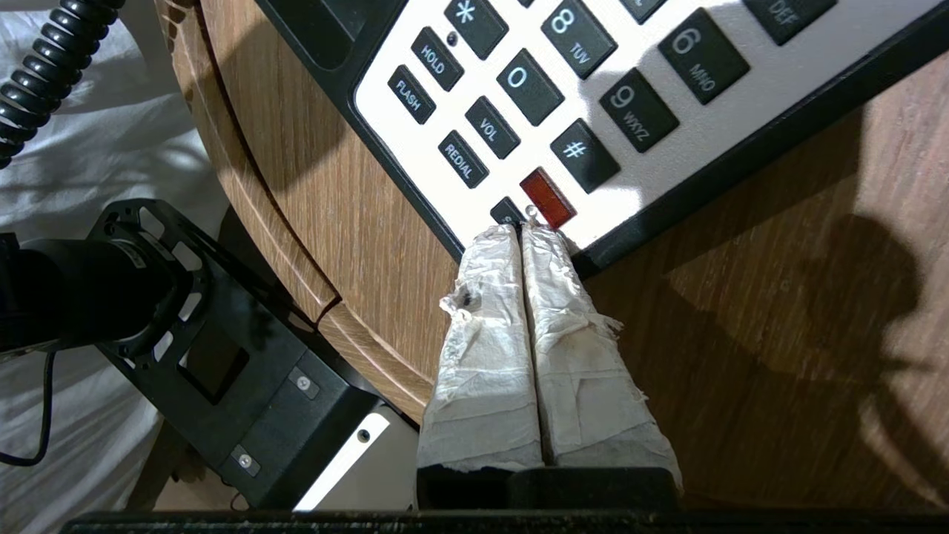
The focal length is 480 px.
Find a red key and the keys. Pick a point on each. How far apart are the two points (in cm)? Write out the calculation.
Red key: at (547, 198), depth ≈ 11.8 cm
Keys: at (532, 89), depth ≈ 10.9 cm
Gap across the image ≈ 2.4 cm
Depth gap = 11.8 − 10.9 = 0.9 cm
Distance = √(gap across the image² + depth gap²) = √(2.4² + 0.9²) = 2.6 cm
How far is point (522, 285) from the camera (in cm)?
10.1
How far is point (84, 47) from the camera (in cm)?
17.4
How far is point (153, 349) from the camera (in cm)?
43.4
